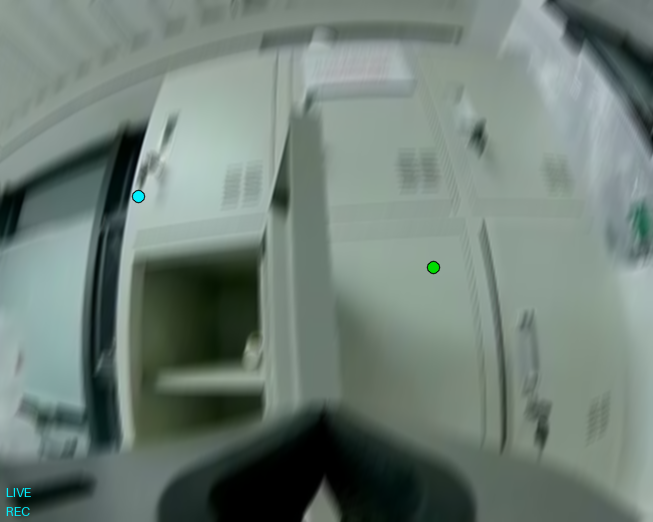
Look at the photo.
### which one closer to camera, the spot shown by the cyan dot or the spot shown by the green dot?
the spot shown by the green dot

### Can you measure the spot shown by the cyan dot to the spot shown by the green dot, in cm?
53.4 cm

